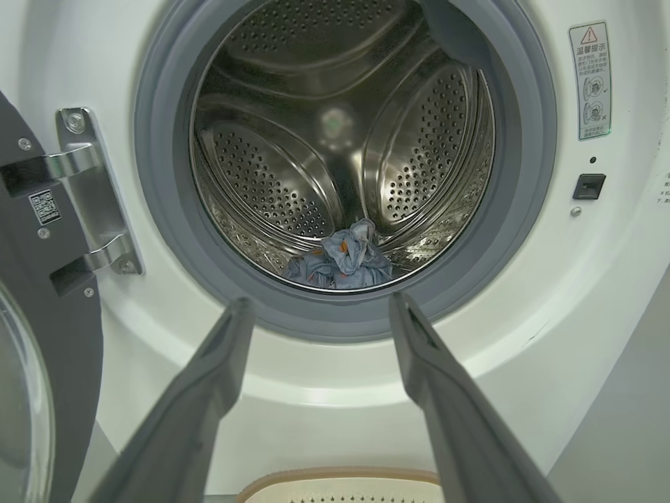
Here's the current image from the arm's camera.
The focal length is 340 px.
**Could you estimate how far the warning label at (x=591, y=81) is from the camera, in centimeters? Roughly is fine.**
Around 24 centimeters.

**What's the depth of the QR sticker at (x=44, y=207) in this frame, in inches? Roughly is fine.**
Around 9 inches.

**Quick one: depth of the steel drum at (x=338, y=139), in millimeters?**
Around 600 millimeters.

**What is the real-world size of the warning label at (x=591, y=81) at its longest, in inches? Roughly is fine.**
Around 3 inches.

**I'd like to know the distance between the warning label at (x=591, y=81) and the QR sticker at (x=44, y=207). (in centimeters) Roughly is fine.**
Around 39 centimeters.

